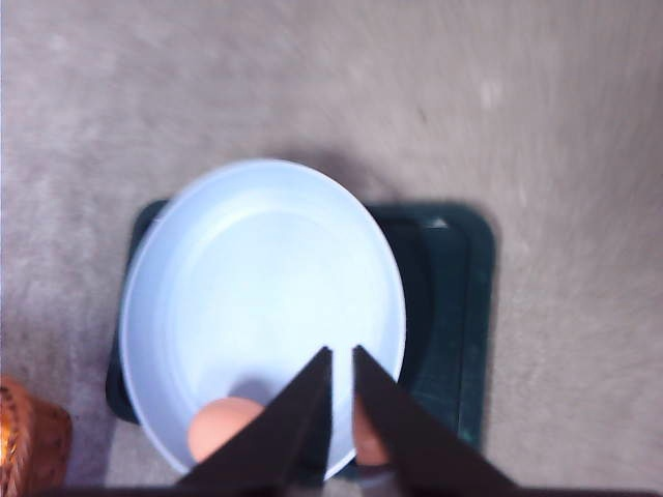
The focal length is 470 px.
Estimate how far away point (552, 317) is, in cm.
24.9
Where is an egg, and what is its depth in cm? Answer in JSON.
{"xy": [222, 418], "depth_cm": 26.1}
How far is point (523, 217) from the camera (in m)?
0.263
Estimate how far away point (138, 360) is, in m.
0.316
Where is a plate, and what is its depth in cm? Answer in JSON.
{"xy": [265, 266], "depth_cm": 31.0}
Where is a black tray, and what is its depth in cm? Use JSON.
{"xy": [442, 245], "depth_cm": 27.3}
